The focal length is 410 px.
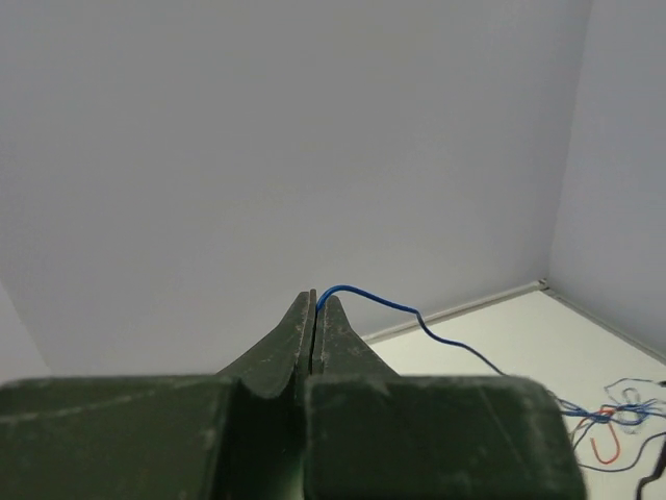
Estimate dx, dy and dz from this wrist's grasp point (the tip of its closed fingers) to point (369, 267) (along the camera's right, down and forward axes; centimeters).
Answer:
(8.1, 0.9, 75.4)

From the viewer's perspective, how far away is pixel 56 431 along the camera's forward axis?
0.03m

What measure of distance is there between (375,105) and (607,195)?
58.6 centimetres

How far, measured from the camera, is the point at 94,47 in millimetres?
563

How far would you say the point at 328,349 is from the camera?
9.0 centimetres

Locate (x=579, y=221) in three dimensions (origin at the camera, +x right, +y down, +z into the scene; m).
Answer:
(0.602, -0.085, 1.000)

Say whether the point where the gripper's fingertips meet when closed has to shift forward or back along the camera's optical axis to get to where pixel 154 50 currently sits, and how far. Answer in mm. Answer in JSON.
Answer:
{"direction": "forward", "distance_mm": 440}

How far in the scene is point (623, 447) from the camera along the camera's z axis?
0.66 metres

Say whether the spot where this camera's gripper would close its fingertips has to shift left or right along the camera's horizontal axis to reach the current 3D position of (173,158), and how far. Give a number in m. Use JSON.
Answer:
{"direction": "left", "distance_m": 0.260}

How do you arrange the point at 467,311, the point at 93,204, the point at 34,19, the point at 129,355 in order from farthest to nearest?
1. the point at 467,311
2. the point at 129,355
3. the point at 93,204
4. the point at 34,19

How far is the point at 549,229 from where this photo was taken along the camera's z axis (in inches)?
41.91

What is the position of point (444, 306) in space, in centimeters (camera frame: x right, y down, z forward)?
(27.9, 13.0, 104.3)

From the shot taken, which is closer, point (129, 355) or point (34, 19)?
point (34, 19)

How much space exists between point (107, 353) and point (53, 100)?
17.75 inches

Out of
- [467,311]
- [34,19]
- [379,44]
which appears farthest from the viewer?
[467,311]

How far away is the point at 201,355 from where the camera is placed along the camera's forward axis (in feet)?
2.77

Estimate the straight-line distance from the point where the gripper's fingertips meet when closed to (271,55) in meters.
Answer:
0.61

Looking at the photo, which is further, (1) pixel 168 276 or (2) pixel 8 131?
(1) pixel 168 276

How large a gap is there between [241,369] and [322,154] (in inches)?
27.72

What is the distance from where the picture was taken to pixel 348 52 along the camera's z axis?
0.69 metres

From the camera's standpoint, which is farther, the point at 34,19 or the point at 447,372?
the point at 447,372

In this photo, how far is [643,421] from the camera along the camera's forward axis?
695 mm

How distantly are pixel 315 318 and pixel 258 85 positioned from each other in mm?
635

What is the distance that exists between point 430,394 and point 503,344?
95.5 centimetres

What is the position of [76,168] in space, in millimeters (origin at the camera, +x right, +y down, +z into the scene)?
(-397, -134, 616)

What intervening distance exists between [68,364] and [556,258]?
1.16 m

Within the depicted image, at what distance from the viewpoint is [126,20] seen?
0.56 m
